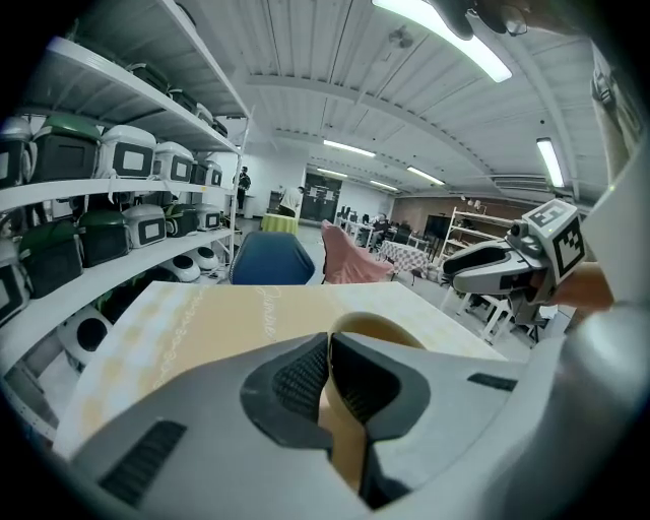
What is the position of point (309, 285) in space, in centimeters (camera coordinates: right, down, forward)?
(-5.4, 7.5, 43.2)

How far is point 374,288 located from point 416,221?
575.5 cm

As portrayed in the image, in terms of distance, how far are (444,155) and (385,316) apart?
416.9 centimetres

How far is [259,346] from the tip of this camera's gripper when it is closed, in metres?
0.175

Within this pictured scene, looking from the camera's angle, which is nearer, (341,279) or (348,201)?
(341,279)

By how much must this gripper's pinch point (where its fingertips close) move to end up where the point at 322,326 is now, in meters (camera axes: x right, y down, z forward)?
(-0.019, 0.079, 0.179)

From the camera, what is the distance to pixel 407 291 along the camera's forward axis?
51.8cm

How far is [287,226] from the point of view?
256.5 centimetres

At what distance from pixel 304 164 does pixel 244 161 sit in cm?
189.8

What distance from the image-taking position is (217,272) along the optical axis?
1.388 m

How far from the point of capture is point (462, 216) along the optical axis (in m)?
3.498

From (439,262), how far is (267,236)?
192.05 inches

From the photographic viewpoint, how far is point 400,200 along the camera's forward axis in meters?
5.251

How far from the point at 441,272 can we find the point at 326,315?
3826mm

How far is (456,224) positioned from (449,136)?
258.9 centimetres

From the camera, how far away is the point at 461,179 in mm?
3272

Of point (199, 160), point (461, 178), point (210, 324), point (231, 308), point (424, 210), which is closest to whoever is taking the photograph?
point (210, 324)

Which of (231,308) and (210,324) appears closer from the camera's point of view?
(210,324)

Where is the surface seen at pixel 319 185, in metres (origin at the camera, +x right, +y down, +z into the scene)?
(-0.291, -2.466, 4.779)

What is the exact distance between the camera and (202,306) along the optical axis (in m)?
0.250

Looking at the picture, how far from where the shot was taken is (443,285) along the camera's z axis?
3101 mm

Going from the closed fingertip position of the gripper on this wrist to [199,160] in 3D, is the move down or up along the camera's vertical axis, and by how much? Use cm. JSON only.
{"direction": "up", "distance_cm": 81.3}

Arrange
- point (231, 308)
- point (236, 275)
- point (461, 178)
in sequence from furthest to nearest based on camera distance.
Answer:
1. point (461, 178)
2. point (236, 275)
3. point (231, 308)

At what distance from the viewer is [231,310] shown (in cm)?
26.7

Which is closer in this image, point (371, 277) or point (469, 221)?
point (371, 277)

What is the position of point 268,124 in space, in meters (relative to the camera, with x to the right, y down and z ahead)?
(-1.393, -3.171, 2.764)

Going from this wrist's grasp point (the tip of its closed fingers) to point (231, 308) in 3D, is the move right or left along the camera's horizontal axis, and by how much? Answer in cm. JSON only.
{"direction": "left", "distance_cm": 20.4}
